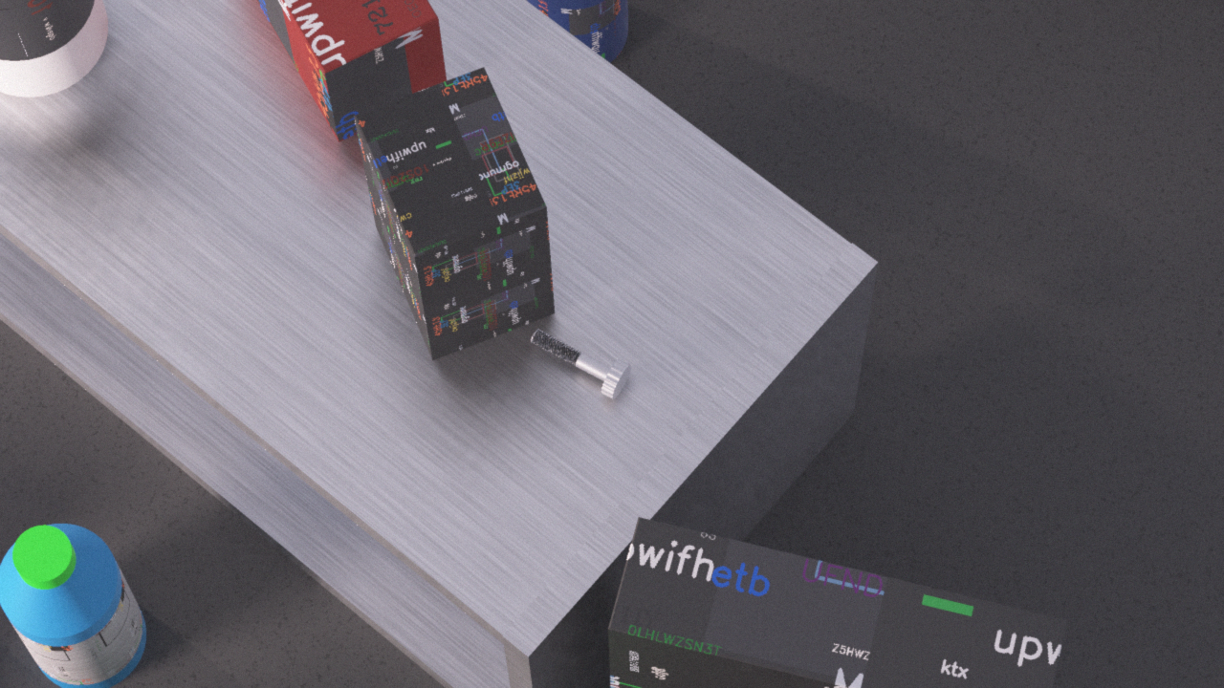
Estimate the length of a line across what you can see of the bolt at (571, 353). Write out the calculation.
Actual size ≈ 5.3 cm
Opposite edges: (534, 332), (625, 383)
Size in pixels = √((625 - 534)² + (383 - 332)²) = 104 px
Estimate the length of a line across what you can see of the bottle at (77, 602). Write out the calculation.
Actual size ≈ 6.1 cm
Opposite edges: (20, 638), (122, 576)
Size in pixels = √((122 - 20)² + (638 - 576)²) = 119 px
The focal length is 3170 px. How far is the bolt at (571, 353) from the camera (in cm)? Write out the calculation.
Depth = focal length × actual size / size in pixels = 3170 × 5.3 / 104 = 161.5 cm
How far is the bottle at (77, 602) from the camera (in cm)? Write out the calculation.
Depth = focal length × actual size / size in pixels = 3170 × 6.1 / 119 = 162.5 cm
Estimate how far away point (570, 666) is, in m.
1.594
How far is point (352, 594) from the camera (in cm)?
172.2
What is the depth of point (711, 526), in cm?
165.8
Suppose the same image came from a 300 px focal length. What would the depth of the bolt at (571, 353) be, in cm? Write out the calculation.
Depth = focal length × actual size / size in pixels = 300 × 5.3 / 104 = 15.3 cm
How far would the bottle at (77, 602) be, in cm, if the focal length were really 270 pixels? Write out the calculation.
Depth = focal length × actual size / size in pixels = 270 × 6.1 / 119 = 13.8 cm
